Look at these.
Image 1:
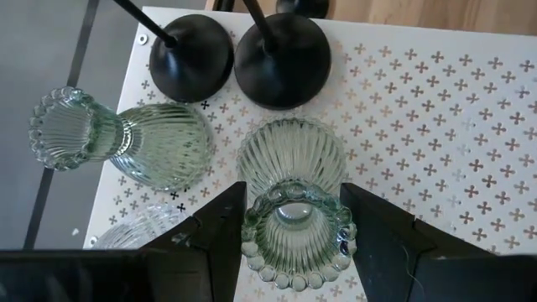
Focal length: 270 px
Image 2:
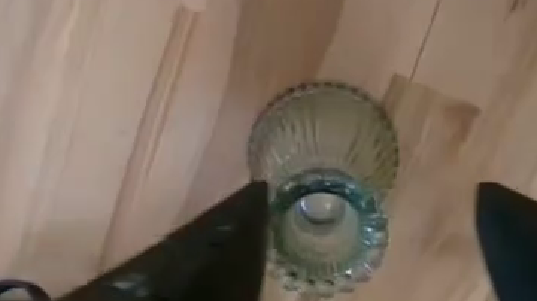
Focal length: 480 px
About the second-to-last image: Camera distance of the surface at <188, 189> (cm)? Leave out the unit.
18.4
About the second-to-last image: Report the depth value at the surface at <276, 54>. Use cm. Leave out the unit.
15.7
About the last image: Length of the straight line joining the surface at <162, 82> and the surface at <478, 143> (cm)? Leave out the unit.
13.2
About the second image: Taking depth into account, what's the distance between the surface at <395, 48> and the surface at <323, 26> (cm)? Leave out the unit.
3.0
